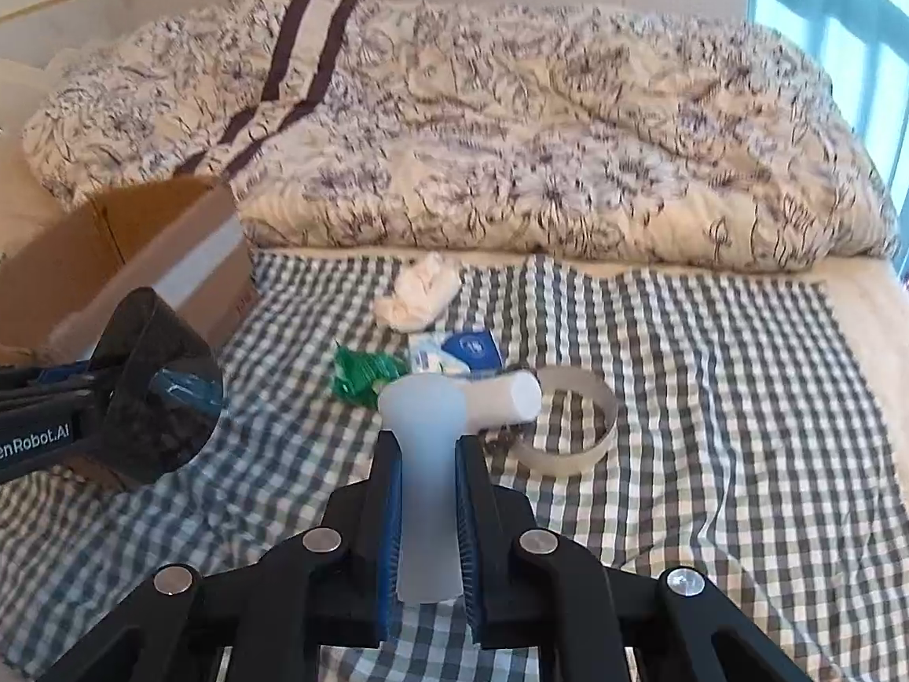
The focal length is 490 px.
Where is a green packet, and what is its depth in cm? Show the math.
Pixel: (360, 374)
Edges: (362, 405), (373, 353)
Span in pixels = √((373 − 362)² + (405 − 353)²) = 53 px
Physical span ≈ 4.2 cm
Depth = focal length × physical span ÷ span in pixels = 490 × 4.2 ÷ 53 = 38.8 cm
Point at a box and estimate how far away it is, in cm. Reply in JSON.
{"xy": [173, 235], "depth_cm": 35.1}
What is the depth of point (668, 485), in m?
0.286
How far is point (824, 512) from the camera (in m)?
0.235
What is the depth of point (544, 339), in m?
0.395
